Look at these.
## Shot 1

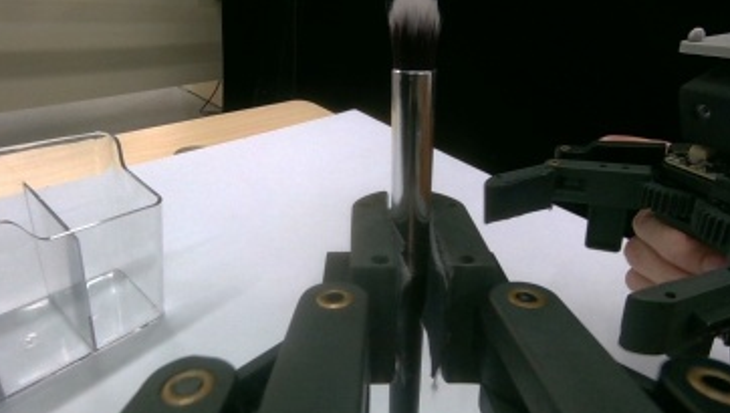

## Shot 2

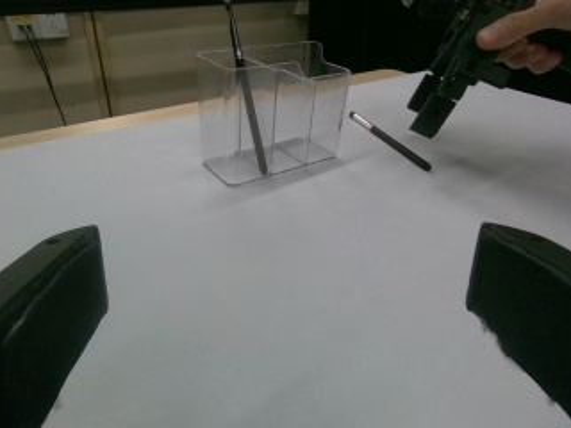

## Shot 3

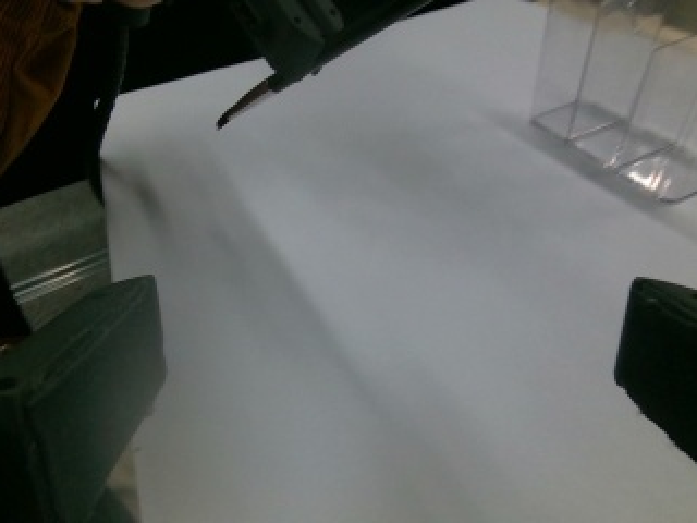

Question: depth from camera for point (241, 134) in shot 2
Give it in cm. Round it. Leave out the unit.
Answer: 31

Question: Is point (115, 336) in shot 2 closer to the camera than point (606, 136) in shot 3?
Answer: Yes

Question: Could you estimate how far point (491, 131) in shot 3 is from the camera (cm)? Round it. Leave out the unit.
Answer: 36

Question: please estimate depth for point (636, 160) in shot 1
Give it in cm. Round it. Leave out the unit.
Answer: 22

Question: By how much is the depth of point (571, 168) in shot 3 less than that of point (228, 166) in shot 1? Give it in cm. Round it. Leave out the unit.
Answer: 11

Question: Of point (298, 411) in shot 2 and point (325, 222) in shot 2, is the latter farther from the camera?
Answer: Yes

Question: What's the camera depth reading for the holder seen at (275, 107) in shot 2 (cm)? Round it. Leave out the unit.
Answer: 32

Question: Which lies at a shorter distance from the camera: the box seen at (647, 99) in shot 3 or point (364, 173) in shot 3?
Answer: box seen at (647, 99) in shot 3

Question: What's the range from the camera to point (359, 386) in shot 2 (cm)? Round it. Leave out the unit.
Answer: 19

